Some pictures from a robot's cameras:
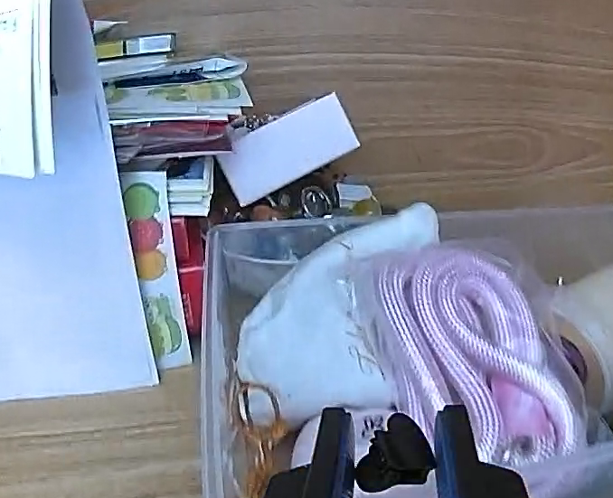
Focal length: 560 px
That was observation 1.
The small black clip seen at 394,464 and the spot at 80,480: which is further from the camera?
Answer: The spot at 80,480.
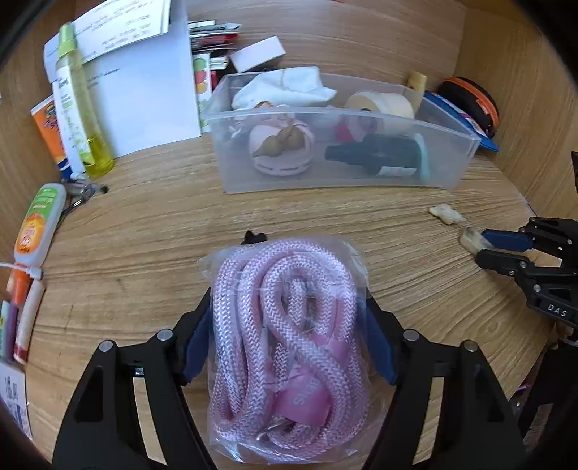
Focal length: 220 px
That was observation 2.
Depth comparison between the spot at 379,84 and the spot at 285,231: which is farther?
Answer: The spot at 379,84.
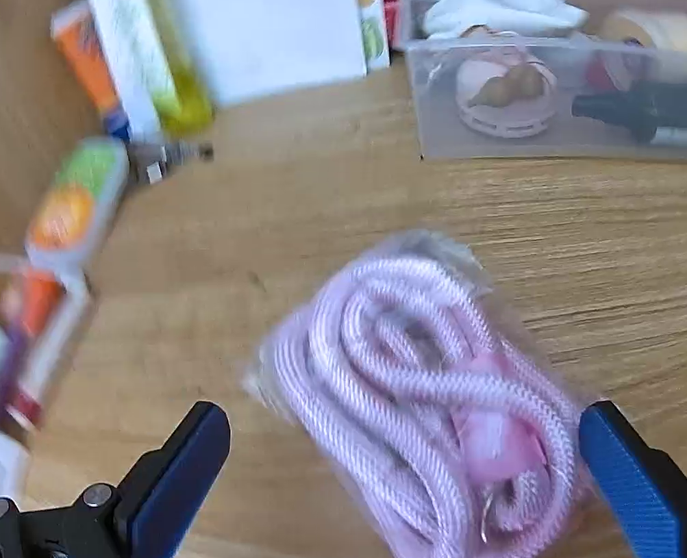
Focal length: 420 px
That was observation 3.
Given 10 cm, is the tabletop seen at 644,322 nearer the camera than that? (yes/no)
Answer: No.
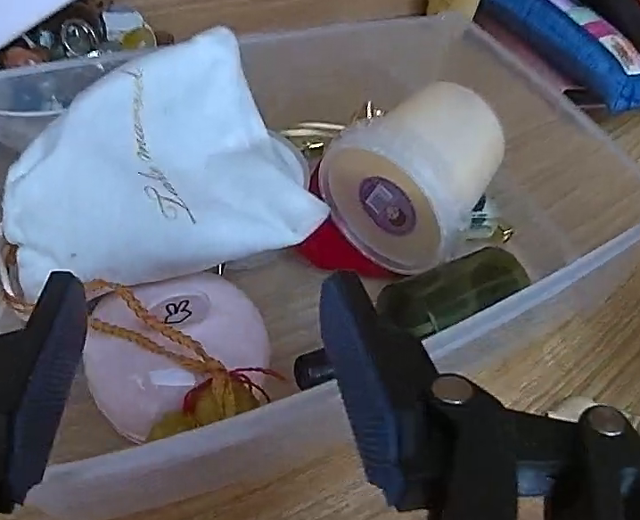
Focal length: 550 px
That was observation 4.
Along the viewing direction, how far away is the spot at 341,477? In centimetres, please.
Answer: About 18.7 cm.
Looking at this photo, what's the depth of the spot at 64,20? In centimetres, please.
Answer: About 21.1 cm.
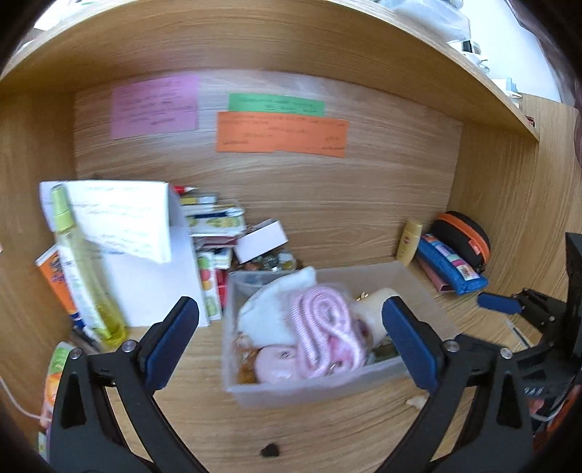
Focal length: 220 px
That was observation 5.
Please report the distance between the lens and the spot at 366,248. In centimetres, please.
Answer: About 45.0 cm.
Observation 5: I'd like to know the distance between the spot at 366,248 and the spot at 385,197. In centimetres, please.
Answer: About 11.2 cm.
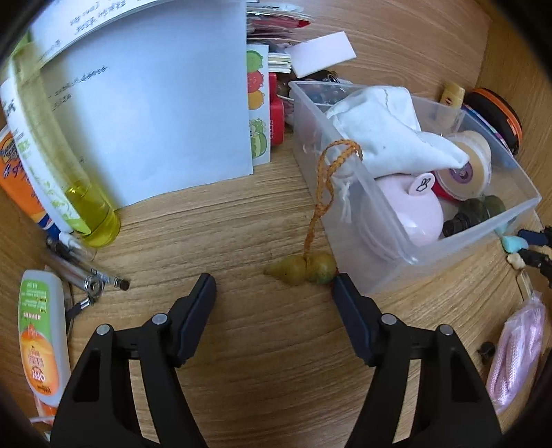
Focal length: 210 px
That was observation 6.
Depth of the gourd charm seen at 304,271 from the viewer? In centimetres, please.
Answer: About 12.2 cm.
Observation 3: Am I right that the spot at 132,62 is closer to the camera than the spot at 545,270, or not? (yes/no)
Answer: No.
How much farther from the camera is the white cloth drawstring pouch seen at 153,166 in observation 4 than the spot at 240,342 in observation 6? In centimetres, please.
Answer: 6.3 cm.
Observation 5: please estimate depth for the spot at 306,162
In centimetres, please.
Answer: About 33.8 cm.
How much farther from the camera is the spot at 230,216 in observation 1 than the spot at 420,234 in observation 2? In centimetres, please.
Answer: 13.3 cm.
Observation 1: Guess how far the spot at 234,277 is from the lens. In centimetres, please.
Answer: About 27.9 cm.
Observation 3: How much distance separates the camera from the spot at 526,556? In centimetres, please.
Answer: About 9.4 cm.
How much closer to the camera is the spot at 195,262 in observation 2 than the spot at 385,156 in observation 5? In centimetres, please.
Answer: 22.9 cm.
